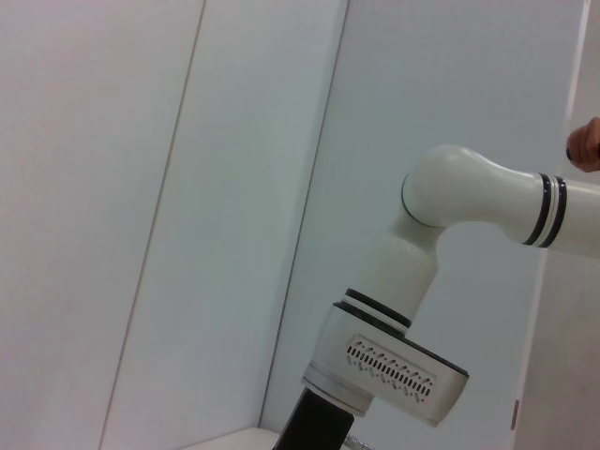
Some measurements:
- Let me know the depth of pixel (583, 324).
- Around 164.0 cm.
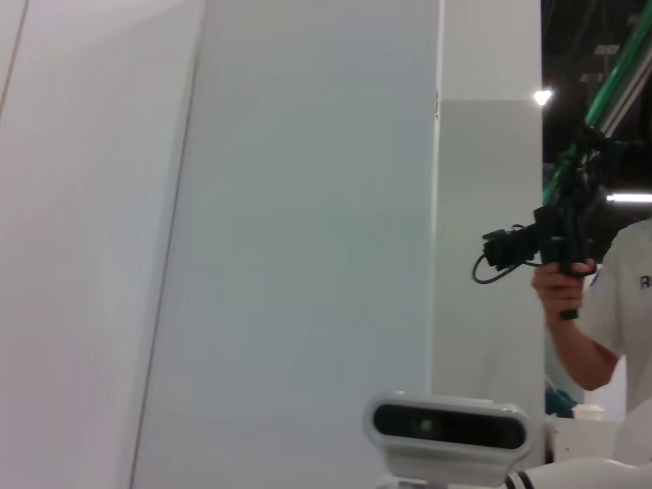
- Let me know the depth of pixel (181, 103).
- Around 98.5 cm.
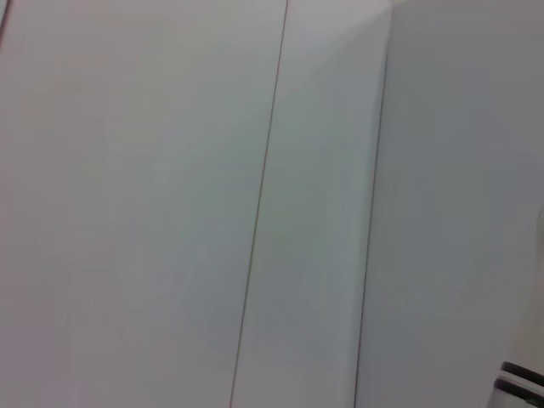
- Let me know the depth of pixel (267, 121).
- Around 76.7 cm.
